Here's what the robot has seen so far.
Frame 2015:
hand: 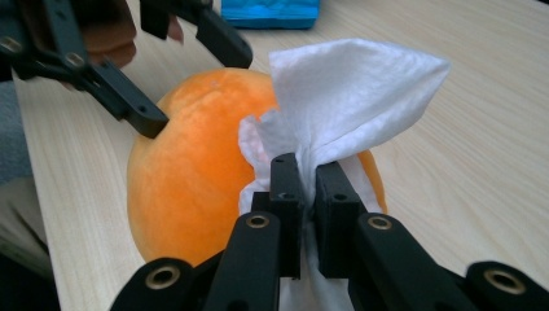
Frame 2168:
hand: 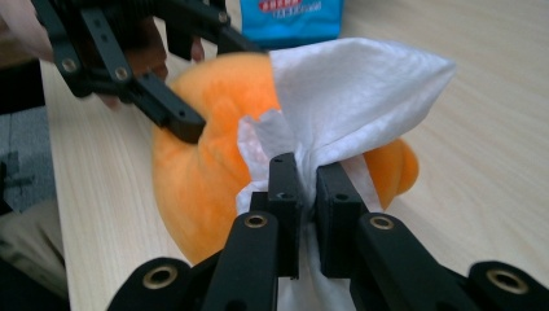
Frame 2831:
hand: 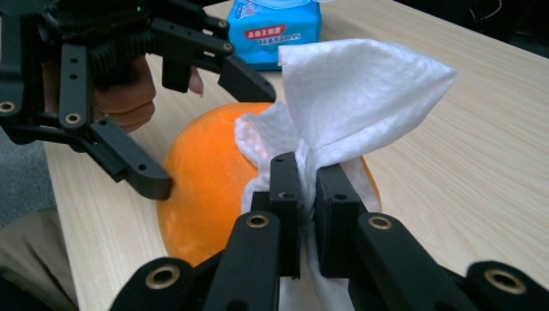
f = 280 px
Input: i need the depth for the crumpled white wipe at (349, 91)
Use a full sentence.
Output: The z-distance from the camera to the crumpled white wipe at (349, 91) is 9.1 cm.
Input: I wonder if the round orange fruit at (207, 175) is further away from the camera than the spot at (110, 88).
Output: No.
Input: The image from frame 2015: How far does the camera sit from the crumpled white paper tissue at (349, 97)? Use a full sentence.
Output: The depth at the crumpled white paper tissue at (349, 97) is 10.1 cm.
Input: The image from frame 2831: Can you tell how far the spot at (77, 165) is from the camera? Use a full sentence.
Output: The range from the camera to the spot at (77, 165) is 26.9 cm.
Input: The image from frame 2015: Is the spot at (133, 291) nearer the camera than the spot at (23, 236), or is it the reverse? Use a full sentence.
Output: Measured from the camera, the closer of the spot at (133, 291) and the spot at (23, 236) is the spot at (133, 291).
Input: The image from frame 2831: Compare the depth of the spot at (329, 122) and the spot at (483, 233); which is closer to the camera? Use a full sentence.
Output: Comparing the spot at (329, 122) and the spot at (483, 233), the smaller distance from the camera belongs to the spot at (329, 122).
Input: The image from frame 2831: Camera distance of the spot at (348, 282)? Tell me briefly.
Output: The spot at (348, 282) sits 7.6 cm from the camera.
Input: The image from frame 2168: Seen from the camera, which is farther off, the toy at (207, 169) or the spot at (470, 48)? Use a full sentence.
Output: Between the toy at (207, 169) and the spot at (470, 48), the one lying at greater depth is the spot at (470, 48).
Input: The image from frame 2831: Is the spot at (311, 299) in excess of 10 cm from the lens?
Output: No.
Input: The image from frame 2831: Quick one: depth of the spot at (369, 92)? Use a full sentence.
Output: Seen from the camera, the spot at (369, 92) lies at a depth of 9.0 cm.
